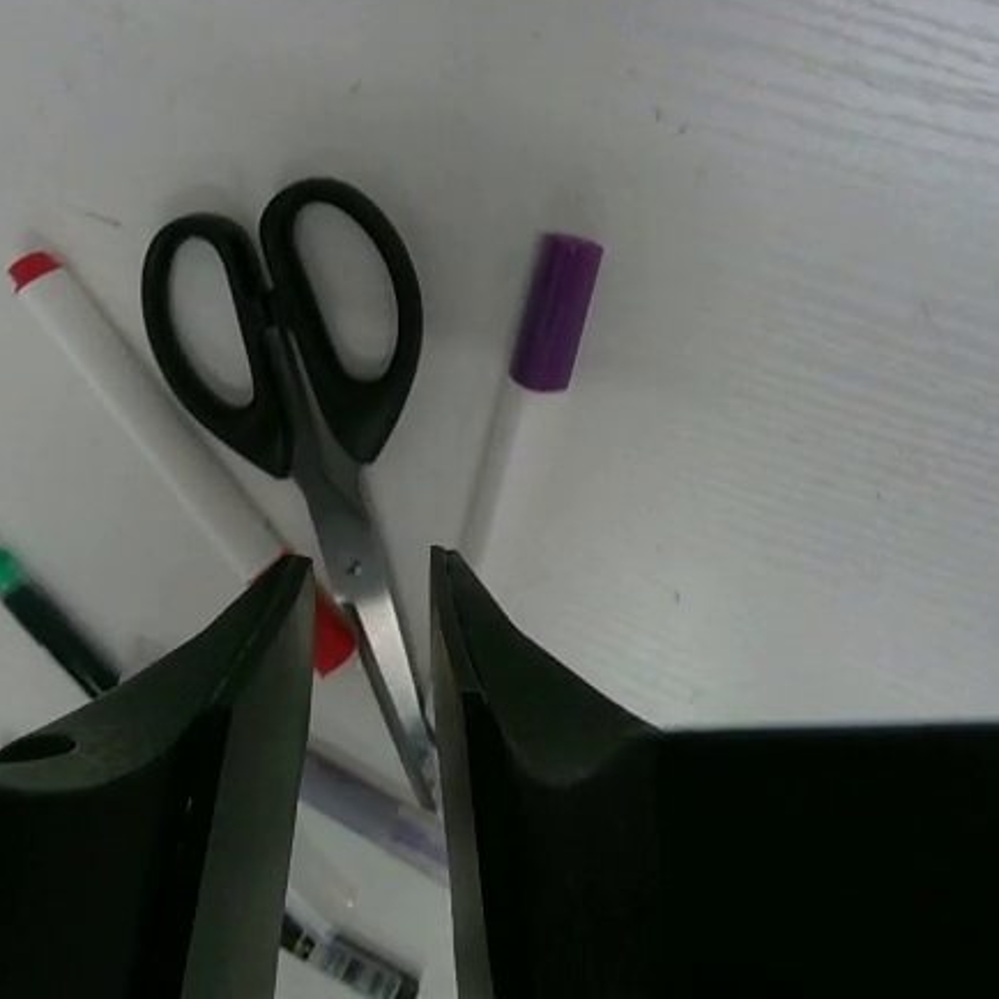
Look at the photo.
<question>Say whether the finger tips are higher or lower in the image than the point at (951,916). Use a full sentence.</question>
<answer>In the image, the finger tips appear higher than the point at (951,916).</answer>
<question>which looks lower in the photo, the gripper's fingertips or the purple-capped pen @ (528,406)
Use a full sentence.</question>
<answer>In the photo, the gripper's fingertips appear lower than the purple-capped pen @ (528,406).</answer>
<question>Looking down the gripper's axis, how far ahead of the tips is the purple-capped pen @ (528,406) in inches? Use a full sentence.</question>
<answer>Ignoring sideways offset, the purple-capped pen @ (528,406) is ahead of the fingertips along the gripper's pointing direction by 2.0 inches.</answer>
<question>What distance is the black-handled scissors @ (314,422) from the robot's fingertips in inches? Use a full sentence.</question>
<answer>The distance from the fingertips to the black-handled scissors @ (314,422) is 2.6 inches.</answer>
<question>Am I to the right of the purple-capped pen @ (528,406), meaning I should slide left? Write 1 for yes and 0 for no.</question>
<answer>0</answer>
